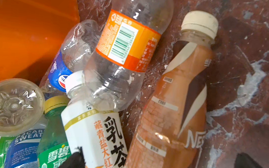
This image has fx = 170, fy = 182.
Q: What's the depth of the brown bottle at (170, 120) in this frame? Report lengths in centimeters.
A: 12.7 centimeters
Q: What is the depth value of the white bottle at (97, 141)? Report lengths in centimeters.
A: 17.9 centimeters
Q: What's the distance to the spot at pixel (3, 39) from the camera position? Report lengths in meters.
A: 0.219 meters
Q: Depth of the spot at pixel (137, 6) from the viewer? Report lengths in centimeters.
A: 14.8 centimeters
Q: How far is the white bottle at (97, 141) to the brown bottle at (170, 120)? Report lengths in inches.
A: 3.4 inches
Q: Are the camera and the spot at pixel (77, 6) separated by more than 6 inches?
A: yes
